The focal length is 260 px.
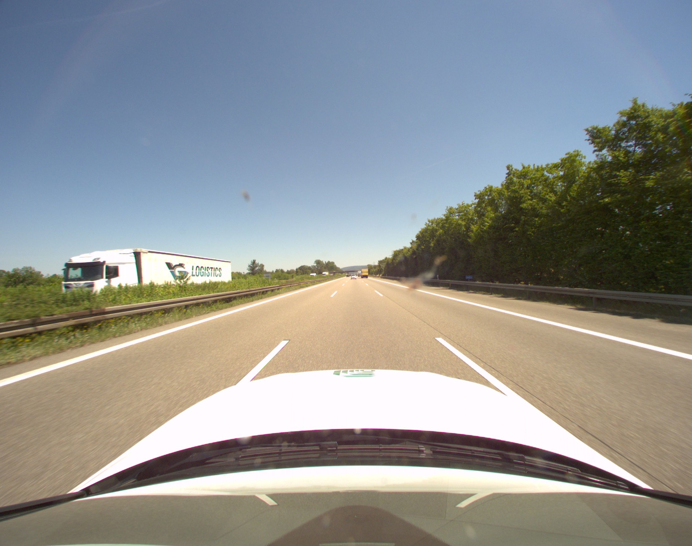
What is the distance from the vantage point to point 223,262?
30.3 meters

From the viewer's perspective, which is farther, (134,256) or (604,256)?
(134,256)

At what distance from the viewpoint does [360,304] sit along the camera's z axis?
1307cm

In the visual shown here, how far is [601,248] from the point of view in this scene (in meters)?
13.2

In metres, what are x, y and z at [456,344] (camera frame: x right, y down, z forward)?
(2.21, 1.50, 5.40)

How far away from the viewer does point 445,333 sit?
6477 mm

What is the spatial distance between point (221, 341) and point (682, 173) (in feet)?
53.8

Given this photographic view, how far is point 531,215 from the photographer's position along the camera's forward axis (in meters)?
19.0

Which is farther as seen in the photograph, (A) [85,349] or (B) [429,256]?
(B) [429,256]

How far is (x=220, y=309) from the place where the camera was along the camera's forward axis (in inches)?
468

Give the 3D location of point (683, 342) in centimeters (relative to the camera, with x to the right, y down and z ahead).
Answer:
(682, 145, 531)

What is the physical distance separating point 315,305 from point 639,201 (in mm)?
15178

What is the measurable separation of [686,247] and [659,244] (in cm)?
81

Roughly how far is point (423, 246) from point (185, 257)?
3413 centimetres

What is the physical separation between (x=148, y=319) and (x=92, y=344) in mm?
1828

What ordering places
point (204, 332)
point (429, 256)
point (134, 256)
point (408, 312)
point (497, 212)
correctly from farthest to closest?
point (429, 256)
point (497, 212)
point (134, 256)
point (408, 312)
point (204, 332)

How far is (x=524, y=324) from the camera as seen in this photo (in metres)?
7.46

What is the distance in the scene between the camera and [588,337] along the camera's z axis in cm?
580

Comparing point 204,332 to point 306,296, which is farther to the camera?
point 306,296

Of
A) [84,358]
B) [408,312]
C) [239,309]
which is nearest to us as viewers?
[84,358]

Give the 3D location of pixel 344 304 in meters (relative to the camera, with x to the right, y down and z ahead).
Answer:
(-0.30, 1.65, 12.97)

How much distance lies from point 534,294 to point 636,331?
1183 cm

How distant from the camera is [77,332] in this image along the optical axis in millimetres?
6162
